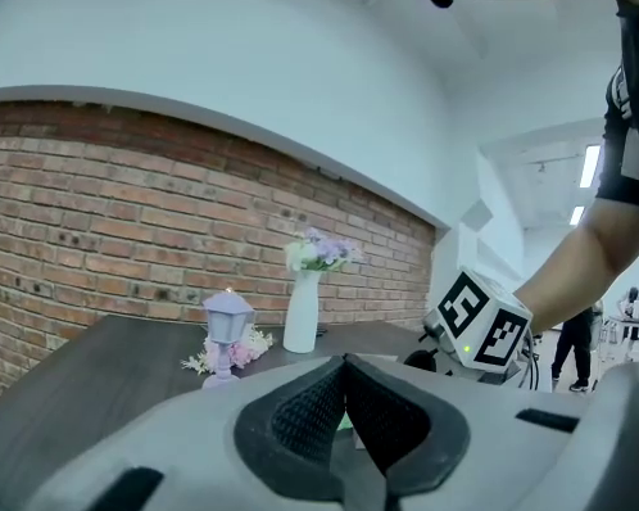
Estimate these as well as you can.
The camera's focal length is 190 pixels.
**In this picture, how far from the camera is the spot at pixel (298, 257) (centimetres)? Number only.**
50.7

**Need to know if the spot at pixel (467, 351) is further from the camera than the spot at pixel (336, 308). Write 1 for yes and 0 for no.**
0

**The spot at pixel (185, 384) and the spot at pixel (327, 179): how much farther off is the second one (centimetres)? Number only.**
57.3

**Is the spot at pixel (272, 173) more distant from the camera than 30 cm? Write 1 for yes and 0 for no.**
1

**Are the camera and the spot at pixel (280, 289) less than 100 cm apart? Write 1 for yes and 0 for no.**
1

